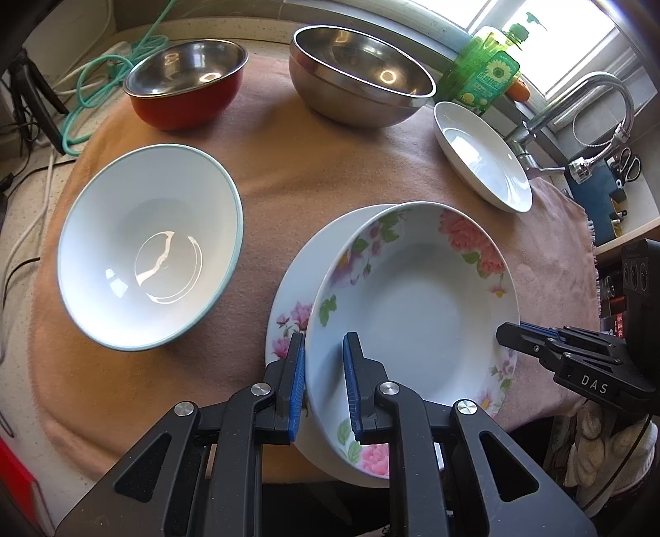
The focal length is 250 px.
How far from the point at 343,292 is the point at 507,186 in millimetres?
315

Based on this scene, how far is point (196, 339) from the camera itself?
0.14 meters

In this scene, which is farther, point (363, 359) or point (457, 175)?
point (457, 175)

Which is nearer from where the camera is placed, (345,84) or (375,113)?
(345,84)

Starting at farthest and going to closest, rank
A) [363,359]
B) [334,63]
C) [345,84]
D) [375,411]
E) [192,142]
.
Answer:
1. [334,63]
2. [192,142]
3. [345,84]
4. [363,359]
5. [375,411]

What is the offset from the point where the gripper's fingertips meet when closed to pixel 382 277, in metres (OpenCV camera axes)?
(0.036, -0.033, 0.026)

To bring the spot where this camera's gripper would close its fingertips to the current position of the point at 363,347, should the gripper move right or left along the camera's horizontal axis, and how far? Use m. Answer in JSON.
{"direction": "right", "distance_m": 0.023}

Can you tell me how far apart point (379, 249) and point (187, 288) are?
0.381 feet

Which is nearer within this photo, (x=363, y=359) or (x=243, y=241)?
(x=363, y=359)

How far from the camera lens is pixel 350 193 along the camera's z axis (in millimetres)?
199

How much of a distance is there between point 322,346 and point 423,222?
0.10 metres

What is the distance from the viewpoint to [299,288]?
14.1 centimetres

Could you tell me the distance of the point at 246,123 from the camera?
190mm

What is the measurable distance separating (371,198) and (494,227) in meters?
0.16

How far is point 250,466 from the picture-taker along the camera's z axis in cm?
4.8

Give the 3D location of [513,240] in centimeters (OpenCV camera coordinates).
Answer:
(23.8, -4.3, 25.5)

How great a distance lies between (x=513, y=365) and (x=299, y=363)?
17.6cm

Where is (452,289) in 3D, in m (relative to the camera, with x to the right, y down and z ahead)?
(0.097, 0.012, 0.177)

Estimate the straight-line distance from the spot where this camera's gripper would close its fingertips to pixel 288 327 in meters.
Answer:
0.02

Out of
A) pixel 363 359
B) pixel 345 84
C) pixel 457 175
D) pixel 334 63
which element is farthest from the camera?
pixel 457 175

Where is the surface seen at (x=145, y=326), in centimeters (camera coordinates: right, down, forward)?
(-8.7, 2.5, 9.9)

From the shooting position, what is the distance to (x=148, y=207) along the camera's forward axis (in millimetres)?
122

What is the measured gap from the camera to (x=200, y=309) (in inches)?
3.73

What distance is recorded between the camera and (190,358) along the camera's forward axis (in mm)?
137

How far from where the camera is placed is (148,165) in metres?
0.11

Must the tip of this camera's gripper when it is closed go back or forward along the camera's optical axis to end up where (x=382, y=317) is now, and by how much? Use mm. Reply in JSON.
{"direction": "forward", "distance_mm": 28}

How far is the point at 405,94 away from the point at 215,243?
173mm
